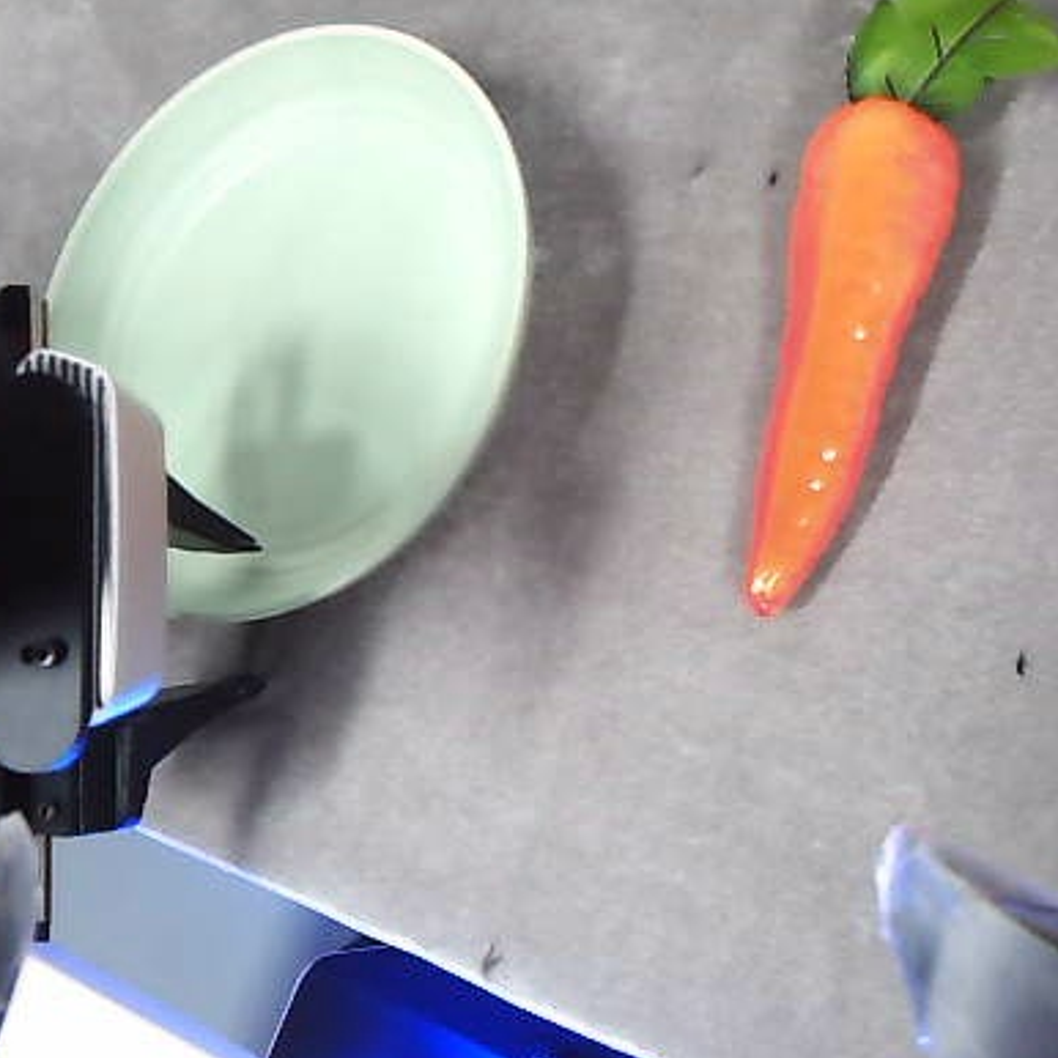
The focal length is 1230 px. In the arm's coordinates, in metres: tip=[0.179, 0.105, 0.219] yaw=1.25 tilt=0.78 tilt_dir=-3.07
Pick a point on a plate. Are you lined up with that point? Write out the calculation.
Plate: pixel (311, 300)
Going straight down, the gripper lands at: (748, 980)
Gap right in the image ≈ -0.135 m
Gap up in the image ≈ 0.229 m
Image right, in the arm's axes = (cos(yaw), sin(yaw)) = (cos(1.25), sin(1.25)) = (0.315, 0.949)
Image up, in the arm's axes = (-sin(yaw), cos(yaw)) = (-0.949, 0.315)
Move = gap right * image right + gap up * image up = -0.135 * (0.315, 0.949) + 0.229 * (-0.949, 0.315) = (-0.260, -0.056) m
Target = tip + move = (0.179, 0.105) + (-0.260, -0.056) = (-0.081, 0.049) m
Distance to move = sqrt((-0.260)^2 + (-0.056)^2) = 0.266 m
Lined up (within 0.02 m)? 0.266 >= 0.02, so no
